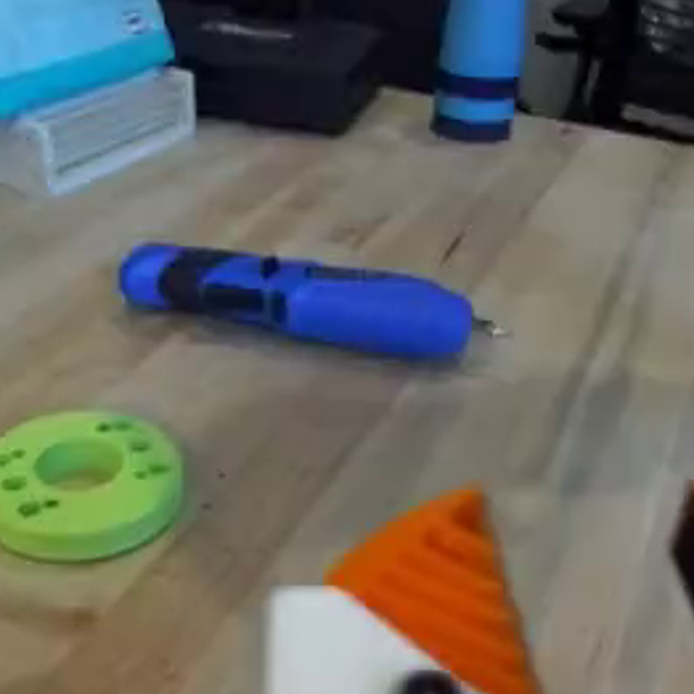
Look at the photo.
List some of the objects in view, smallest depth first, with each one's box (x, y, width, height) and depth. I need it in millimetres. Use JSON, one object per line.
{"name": "blue electric screwdriver", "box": [119, 244, 382, 116], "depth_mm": 531}
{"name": "black case", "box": [164, 0, 217, 135], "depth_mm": 828}

